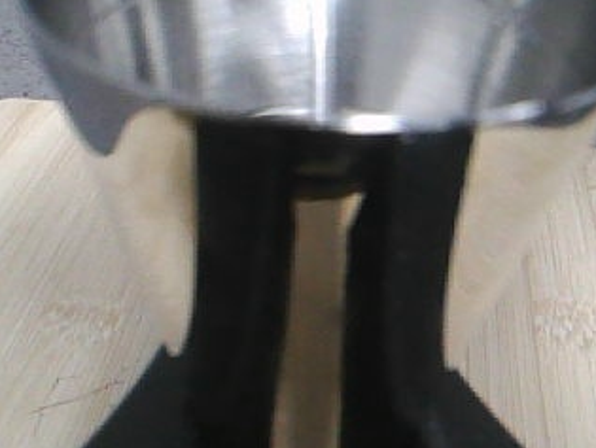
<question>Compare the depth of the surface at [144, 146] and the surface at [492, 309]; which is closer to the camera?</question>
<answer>the surface at [144, 146]</answer>
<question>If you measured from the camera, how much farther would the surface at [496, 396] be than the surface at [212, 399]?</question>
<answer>5.7 inches</answer>
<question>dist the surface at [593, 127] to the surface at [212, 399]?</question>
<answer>1.4 inches</answer>
